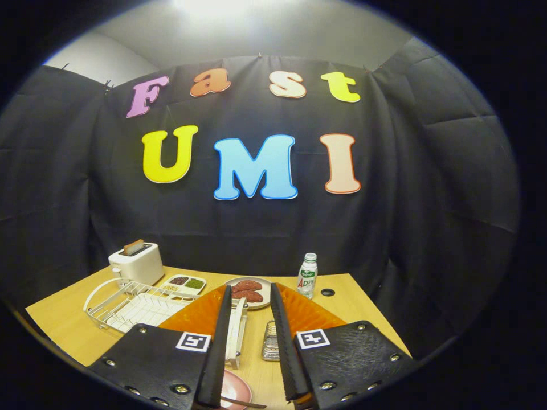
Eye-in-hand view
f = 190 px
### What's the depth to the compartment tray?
59.7 centimetres.

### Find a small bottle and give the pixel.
(307, 275)

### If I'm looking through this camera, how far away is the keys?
I can't find the keys in this picture.

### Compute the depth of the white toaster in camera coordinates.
47.8 centimetres.

